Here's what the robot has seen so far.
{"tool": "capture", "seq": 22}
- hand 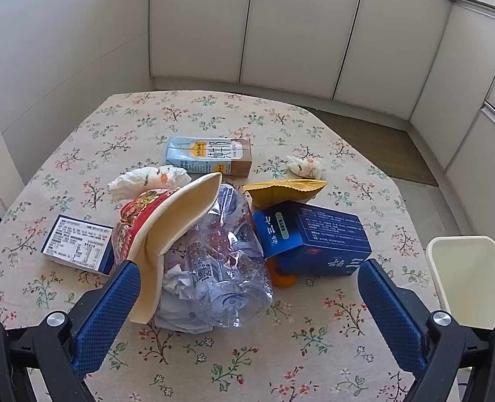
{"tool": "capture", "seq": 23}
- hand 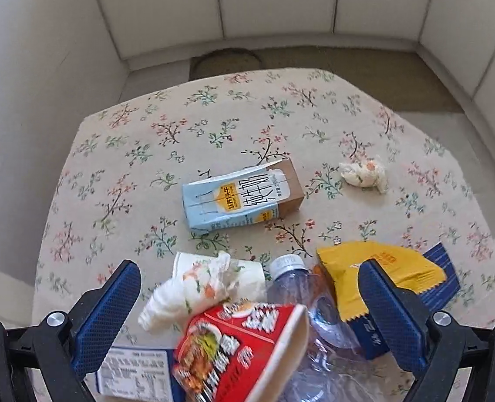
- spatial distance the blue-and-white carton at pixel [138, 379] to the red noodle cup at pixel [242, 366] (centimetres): 13.8
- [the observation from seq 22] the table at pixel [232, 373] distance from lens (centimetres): 21.0
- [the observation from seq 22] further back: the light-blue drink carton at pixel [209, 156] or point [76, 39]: point [76, 39]
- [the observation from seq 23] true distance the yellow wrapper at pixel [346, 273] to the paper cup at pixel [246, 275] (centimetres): 8.1
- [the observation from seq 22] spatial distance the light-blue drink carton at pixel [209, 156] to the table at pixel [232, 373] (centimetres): 27.2
